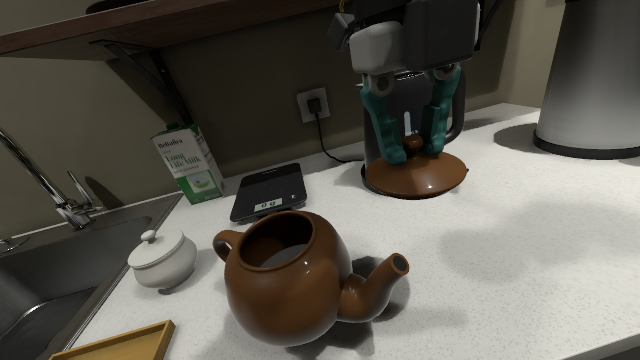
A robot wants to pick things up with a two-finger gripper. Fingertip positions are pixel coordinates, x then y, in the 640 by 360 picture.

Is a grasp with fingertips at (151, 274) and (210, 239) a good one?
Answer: No

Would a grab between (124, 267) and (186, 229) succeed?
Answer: Yes

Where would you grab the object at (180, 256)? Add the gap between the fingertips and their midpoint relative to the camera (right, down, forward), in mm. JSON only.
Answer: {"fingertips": [[125, 269], [188, 233]], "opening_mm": 89, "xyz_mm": [-247, 108, 349]}

